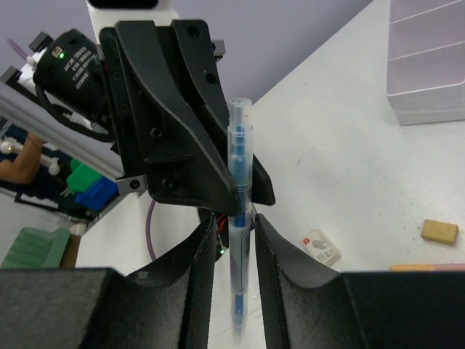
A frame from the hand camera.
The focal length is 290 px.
First claim: the orange highlighter at pixel (453, 268) is not nearer the camera than the beige eraser at pixel (438, 232). Second claim: the beige eraser at pixel (438, 232) is not nearer the camera than the orange highlighter at pixel (453, 268). Which is mistaken, the first claim or the second claim?
The first claim.

Is the beige eraser at pixel (438, 232) neither left of the centre nor in the exact middle of the photo?
Yes.

